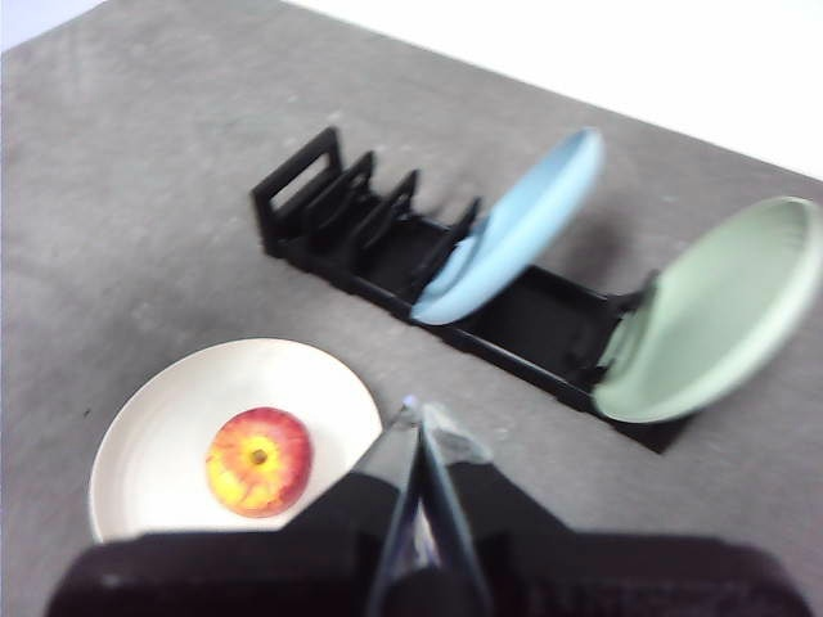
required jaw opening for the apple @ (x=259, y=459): 7 cm.
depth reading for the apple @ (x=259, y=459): 38 cm.
